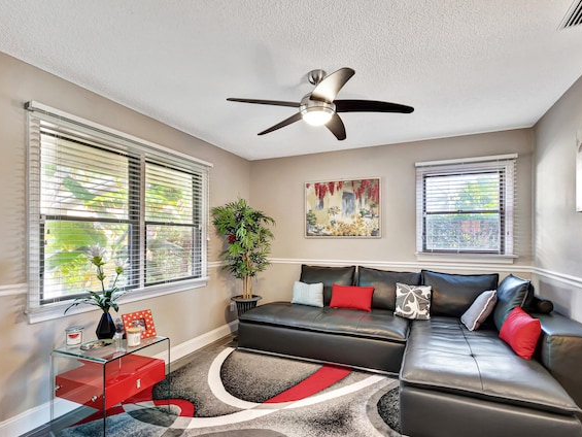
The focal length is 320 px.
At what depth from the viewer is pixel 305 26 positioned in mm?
1841

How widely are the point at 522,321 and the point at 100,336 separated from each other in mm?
3202

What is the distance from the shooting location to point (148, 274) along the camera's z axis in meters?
3.16

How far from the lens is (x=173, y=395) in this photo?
268 cm

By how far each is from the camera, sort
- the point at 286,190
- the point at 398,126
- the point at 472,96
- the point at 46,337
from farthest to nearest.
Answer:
the point at 286,190
the point at 398,126
the point at 472,96
the point at 46,337

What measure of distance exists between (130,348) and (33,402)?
0.71 metres

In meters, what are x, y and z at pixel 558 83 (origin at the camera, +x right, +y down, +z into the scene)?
(2.15, -1.08, 2.55)

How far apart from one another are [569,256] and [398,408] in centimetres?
190

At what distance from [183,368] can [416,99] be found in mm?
3412

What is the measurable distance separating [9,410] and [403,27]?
3.47 m

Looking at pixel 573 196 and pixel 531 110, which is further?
pixel 531 110

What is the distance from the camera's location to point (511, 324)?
253cm

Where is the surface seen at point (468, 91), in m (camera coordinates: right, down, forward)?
(1.49, -1.07, 2.68)

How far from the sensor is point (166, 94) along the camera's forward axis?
2.74 meters

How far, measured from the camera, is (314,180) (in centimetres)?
462

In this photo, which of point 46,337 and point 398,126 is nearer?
point 46,337

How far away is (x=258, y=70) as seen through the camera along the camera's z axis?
2322 millimetres

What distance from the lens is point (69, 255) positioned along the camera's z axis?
2460 millimetres

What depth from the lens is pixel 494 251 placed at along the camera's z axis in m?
3.67

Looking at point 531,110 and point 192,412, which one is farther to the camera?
point 531,110

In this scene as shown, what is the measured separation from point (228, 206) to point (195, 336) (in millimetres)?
1649

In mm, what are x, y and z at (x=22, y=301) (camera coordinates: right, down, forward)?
(-1847, 569, 2181)

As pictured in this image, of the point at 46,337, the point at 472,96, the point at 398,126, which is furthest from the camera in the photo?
the point at 398,126
